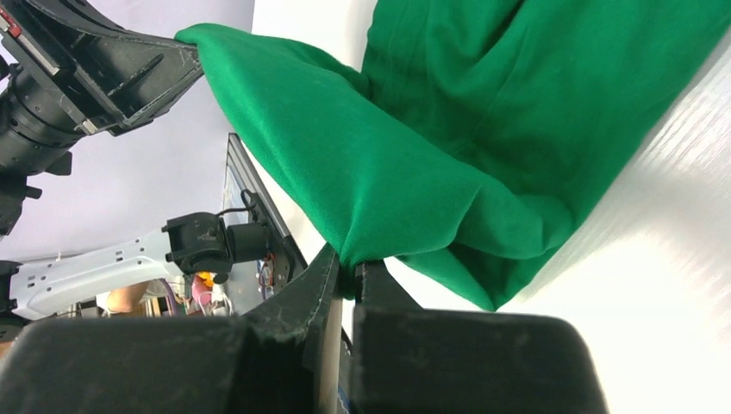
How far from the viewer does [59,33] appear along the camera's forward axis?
253 millimetres

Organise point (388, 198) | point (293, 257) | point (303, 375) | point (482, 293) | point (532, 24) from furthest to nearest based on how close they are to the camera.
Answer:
point (293, 257) → point (482, 293) → point (532, 24) → point (388, 198) → point (303, 375)

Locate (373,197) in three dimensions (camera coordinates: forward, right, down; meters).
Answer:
(0.138, 0.004, -0.003)

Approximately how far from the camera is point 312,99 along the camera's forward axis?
17.6 cm

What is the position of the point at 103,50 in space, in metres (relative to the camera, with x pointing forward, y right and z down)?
(0.263, -0.186, -0.111)

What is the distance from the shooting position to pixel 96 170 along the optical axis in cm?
71.3

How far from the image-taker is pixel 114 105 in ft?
0.873

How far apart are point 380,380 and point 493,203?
14.7 cm

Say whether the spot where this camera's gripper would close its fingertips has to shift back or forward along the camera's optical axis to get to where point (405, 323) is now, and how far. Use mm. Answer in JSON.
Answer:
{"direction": "back", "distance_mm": 115}

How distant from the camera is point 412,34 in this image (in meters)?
0.277

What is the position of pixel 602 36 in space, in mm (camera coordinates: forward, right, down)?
(166, 109, -76)

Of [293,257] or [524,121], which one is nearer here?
[524,121]

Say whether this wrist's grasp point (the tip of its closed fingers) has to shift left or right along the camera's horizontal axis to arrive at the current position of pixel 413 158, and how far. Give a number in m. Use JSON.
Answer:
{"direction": "right", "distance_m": 0.028}

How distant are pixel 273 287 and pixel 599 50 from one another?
558 millimetres

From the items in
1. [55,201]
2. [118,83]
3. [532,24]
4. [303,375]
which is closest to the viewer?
[303,375]

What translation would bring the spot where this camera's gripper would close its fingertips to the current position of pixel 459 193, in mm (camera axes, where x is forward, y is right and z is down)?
(3, 46, -23)

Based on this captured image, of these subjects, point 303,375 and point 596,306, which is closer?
point 303,375

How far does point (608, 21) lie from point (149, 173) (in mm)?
820

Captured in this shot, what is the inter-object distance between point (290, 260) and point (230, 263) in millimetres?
95

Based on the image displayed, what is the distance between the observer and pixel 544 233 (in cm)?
18.6

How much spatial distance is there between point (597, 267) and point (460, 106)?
121mm

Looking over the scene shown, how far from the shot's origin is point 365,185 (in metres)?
0.143

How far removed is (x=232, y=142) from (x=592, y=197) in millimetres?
739

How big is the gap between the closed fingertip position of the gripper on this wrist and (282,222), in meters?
0.450

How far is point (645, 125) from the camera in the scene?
0.160 metres

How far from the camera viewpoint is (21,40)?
0.243 m

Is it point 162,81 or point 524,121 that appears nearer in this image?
point 524,121
